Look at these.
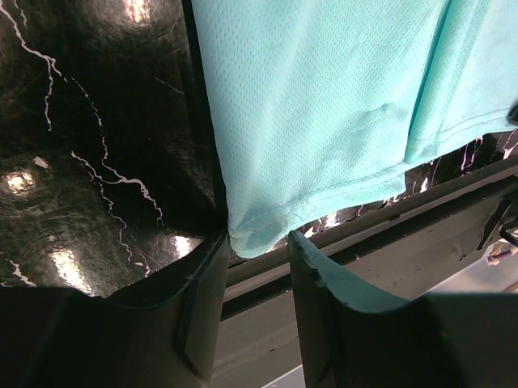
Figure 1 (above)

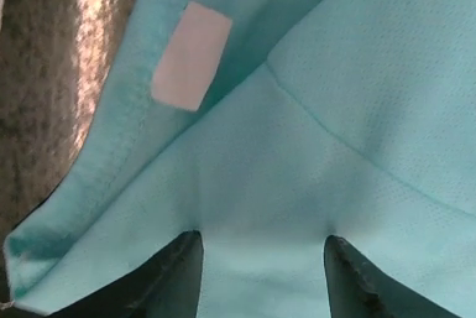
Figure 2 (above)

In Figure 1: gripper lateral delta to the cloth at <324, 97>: Right 2.8 centimeters
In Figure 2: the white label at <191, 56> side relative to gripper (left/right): Left
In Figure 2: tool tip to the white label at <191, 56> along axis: 3.2 centimeters
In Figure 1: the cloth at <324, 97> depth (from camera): 12.9 centimeters
